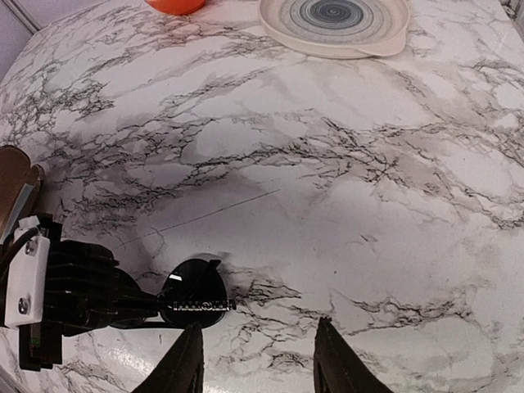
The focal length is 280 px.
How far to the side of the end effector does the plate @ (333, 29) lie?
1) 9.0 cm to the left
2) 9.0 cm to the right
2
Gripper frame: the plate's up/down offset from the tool axis?
1) 13.6 cm up
2) 13.6 cm down
1
how far in front of the tool tip is the plate, along the approach
1) 62.0 cm
2) 93.9 cm
3) 27.0 cm
4) 40.9 cm
3
